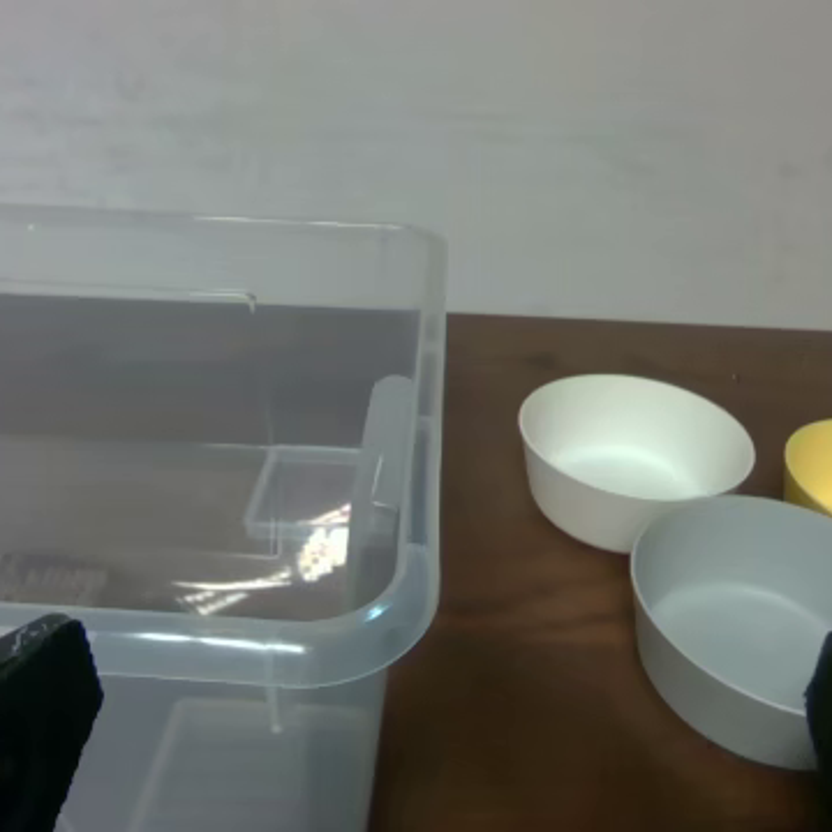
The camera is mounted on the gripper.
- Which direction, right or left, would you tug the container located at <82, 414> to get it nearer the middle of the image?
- Right.
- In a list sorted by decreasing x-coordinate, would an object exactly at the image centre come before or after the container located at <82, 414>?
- Before.
